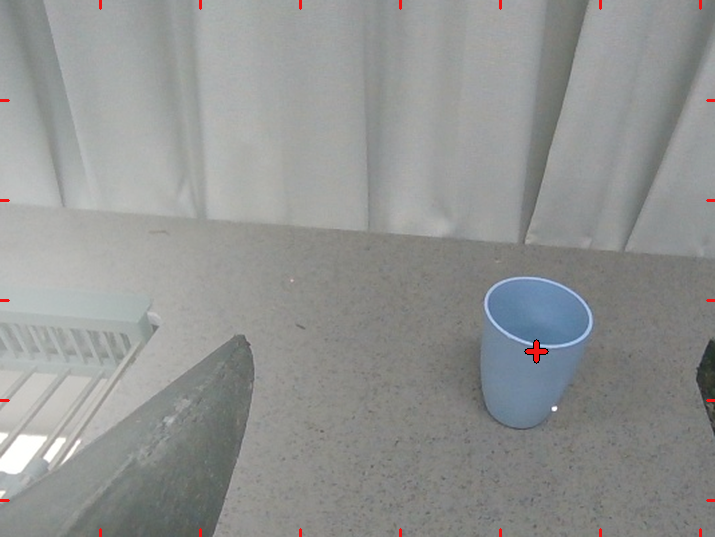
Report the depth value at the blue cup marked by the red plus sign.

35.7 cm.

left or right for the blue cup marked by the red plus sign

Right.

